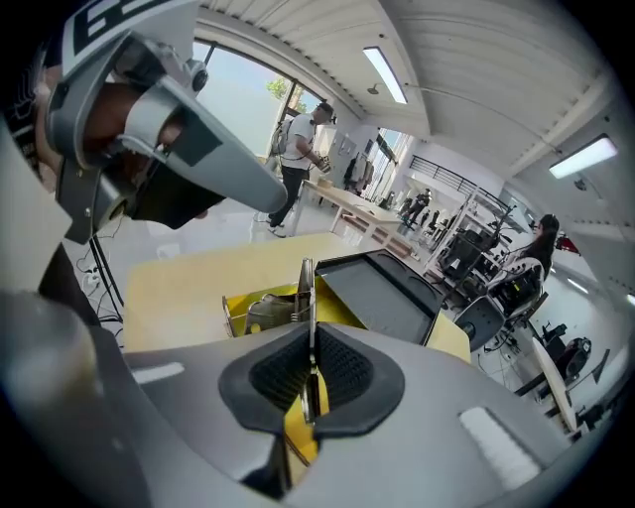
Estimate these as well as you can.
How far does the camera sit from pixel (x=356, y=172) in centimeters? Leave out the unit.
1324
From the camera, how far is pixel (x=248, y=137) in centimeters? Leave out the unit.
805
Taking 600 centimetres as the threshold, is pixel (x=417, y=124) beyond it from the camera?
yes
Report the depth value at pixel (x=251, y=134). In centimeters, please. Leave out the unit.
803
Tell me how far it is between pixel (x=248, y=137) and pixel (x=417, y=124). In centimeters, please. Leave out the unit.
1182
